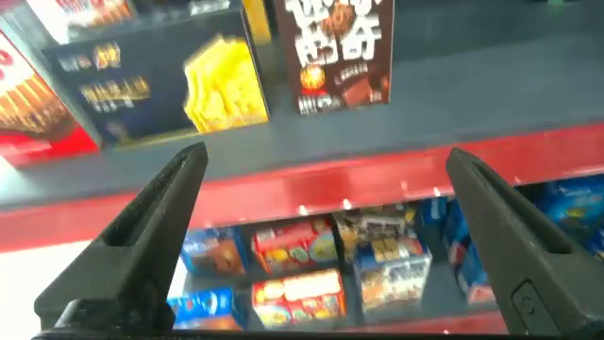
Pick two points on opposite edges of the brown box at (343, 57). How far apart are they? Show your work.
Real size ~ 8.7 cm
Edge pixels: (286, 57), (391, 57)
Size in pixels = 391 - 286 = 105 px
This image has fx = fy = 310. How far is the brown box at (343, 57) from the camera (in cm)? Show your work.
Distance from the camera = focal length * real size / size in pixels = 310 * 8.7 / 105 = 25.7 cm
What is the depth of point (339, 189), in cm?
25.9
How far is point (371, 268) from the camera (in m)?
0.458
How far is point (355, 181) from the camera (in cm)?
25.6
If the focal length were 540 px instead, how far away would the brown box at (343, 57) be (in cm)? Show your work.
Distance from the camera = focal length * real size / size in pixels = 540 * 8.7 / 105 = 44.7 cm
